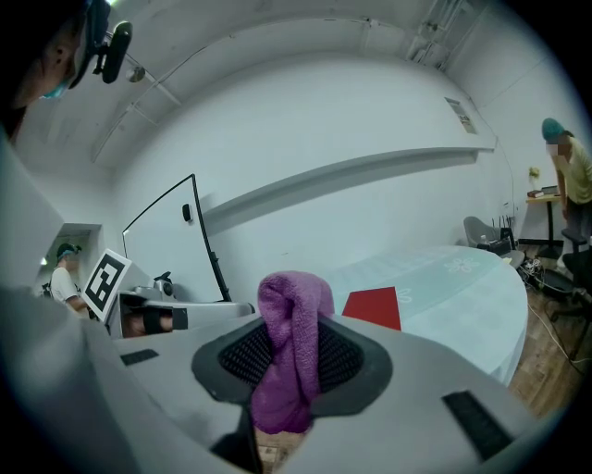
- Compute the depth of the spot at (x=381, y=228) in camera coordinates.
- 97.8 centimetres
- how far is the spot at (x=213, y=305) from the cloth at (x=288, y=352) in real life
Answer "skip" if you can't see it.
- 8.0 centimetres
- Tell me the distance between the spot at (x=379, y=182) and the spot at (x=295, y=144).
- 70.9 centimetres
